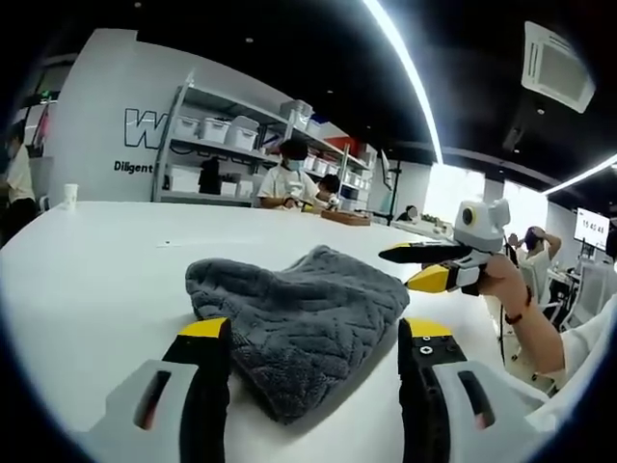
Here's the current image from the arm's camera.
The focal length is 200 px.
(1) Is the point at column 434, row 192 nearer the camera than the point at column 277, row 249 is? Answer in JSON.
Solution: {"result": false}
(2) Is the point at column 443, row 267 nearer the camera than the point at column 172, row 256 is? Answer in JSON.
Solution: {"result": true}
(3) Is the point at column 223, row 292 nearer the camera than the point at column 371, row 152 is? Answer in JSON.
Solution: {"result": true}
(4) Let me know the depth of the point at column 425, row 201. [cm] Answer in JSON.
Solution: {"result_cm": 493.9}
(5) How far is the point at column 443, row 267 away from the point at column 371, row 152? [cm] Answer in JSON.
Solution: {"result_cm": 508.1}
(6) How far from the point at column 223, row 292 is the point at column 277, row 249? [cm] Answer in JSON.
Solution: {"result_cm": 32.8}
